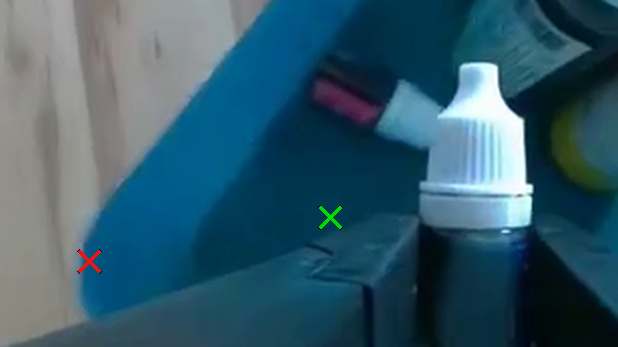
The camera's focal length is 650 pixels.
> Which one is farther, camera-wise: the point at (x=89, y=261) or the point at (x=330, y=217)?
the point at (x=330, y=217)
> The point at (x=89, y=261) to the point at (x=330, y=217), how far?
about 8.4 cm
